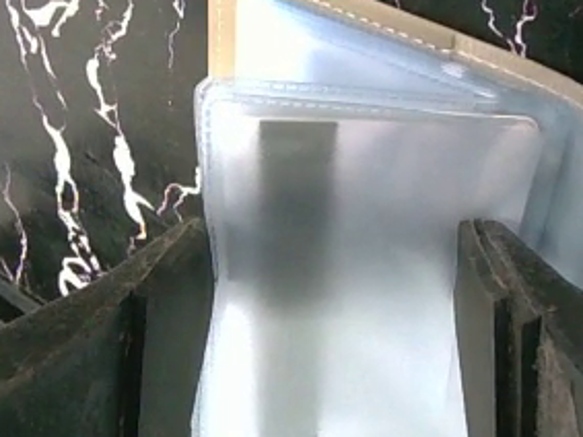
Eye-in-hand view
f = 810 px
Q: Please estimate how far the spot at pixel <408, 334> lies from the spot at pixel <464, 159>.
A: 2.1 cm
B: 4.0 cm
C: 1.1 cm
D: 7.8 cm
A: B
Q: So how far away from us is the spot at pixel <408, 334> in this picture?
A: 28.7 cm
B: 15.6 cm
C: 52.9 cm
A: B
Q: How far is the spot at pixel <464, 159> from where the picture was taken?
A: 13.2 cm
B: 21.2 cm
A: A
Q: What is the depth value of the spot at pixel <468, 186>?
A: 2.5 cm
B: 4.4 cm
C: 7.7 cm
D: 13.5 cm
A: D
